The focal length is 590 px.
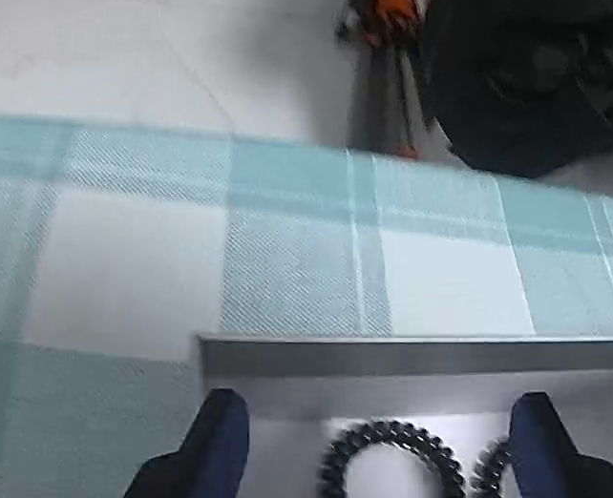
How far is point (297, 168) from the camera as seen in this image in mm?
278

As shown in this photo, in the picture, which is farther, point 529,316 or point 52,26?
point 52,26

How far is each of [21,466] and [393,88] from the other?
2.983ft

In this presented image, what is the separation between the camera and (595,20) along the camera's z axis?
0.374 meters

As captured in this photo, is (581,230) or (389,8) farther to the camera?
(389,8)

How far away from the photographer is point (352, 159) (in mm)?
290

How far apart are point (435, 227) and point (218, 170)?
10.6cm

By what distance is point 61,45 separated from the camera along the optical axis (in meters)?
0.909

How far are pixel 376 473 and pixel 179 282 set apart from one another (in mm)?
103

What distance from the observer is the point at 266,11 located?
1100 millimetres

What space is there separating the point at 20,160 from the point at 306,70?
33.04 inches

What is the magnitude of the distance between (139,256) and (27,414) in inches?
3.07

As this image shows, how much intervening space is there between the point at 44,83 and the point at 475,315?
831 millimetres

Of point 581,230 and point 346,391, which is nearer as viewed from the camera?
point 346,391

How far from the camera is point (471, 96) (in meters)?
0.490

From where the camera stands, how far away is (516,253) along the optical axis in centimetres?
28.0

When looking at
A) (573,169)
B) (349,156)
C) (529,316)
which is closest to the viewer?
(529,316)

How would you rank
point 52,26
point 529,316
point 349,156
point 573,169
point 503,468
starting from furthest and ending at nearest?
point 52,26 → point 573,169 → point 349,156 → point 529,316 → point 503,468

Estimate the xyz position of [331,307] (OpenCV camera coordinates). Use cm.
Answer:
(1.0, 2.4, 23.8)

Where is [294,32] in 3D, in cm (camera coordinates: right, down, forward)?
(-3.0, -41.4, 107.9)

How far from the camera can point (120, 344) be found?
20.5cm

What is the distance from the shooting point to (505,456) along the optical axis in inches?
8.16

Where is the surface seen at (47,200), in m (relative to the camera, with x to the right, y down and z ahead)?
(-0.110, -0.020, 0.231)
